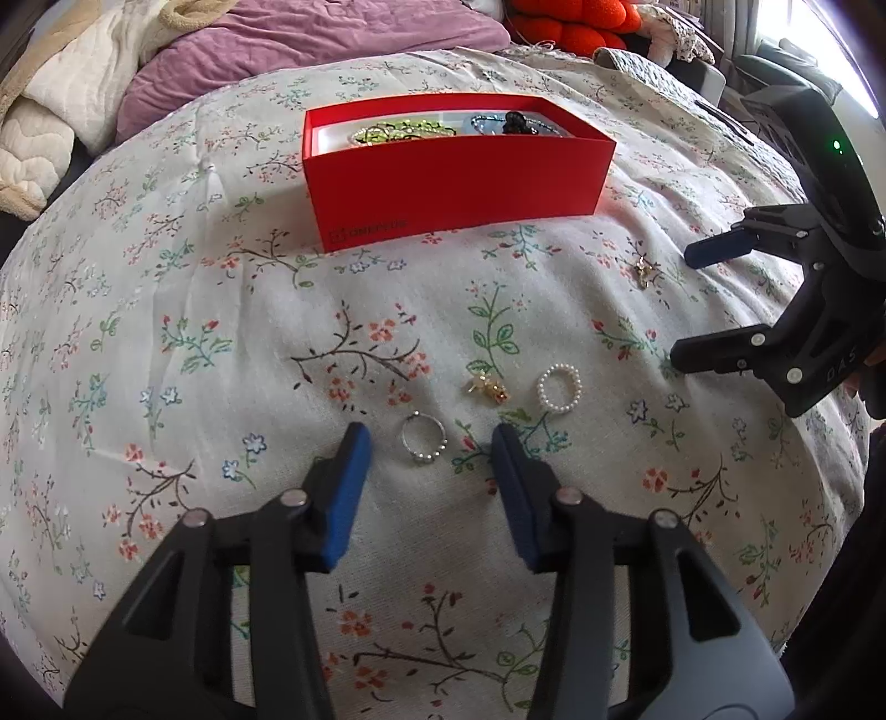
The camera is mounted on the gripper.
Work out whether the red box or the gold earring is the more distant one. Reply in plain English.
Looking at the red box and the gold earring, the one further back is the red box.
